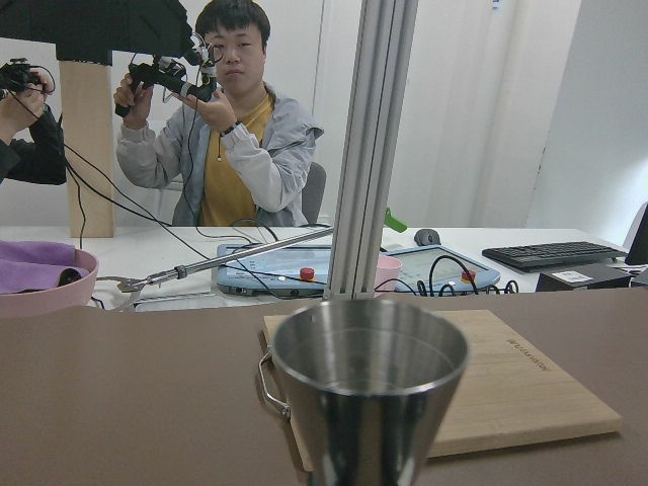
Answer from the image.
- the spot at column 500, row 94 depth estimate: 2.5 meters.
- point-to-point distance the spot at column 559, row 408–the spot at column 18, row 328: 0.6 meters.
- the spot at column 18, row 328 depth (from camera): 0.5 meters.
- viewer distance to the spot at column 219, row 226: 1.4 meters.
- greater camera distance (the spot at column 542, row 138, the spot at column 559, row 408): The spot at column 542, row 138.
- the spot at column 299, row 108 depth (from camera): 1.3 meters.
